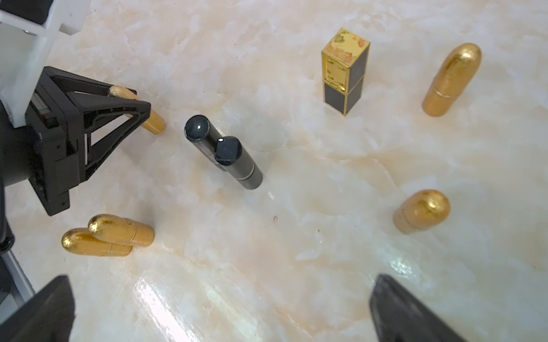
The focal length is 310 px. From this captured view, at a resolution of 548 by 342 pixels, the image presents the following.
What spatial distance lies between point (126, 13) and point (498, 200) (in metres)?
0.417

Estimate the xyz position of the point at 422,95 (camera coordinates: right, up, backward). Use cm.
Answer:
(11.9, 6.0, -27.0)

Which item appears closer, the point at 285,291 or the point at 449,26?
the point at 285,291

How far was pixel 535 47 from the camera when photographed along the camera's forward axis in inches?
10.50

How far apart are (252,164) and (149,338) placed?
15.8cm

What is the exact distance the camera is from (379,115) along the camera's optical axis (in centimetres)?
27.1

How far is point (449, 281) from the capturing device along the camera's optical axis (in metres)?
0.237

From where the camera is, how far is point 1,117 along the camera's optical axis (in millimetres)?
155

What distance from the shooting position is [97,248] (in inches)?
9.07

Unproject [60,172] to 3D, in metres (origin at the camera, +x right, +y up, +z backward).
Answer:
(-0.136, -0.002, -0.176)

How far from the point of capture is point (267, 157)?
0.277 metres

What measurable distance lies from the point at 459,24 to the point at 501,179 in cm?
12.7

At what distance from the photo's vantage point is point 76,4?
144mm

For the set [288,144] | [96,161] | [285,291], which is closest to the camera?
[96,161]

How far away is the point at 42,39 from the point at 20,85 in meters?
0.031

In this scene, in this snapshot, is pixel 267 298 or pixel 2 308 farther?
pixel 2 308

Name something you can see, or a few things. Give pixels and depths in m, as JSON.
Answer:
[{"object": "square gold-and-black lipstick", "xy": [344, 70], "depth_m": 0.211}]

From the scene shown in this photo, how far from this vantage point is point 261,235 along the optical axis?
0.857 ft
